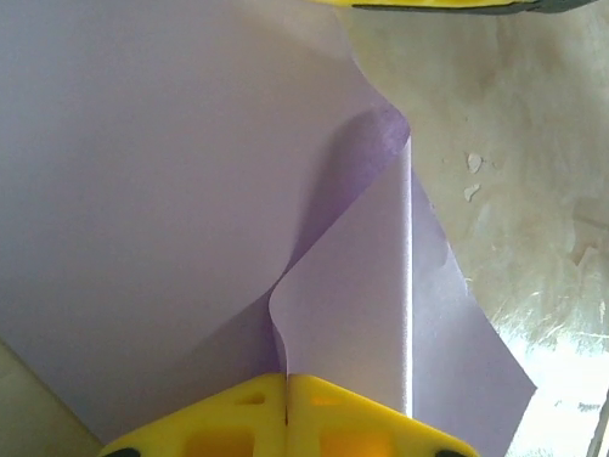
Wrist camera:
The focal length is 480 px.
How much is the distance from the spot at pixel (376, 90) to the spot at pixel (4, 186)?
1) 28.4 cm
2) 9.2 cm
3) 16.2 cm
2
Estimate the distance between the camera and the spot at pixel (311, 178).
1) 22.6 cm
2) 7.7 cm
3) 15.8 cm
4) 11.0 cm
4
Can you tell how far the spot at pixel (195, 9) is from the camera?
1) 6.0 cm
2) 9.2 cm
2
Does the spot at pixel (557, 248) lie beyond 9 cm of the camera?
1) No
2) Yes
2
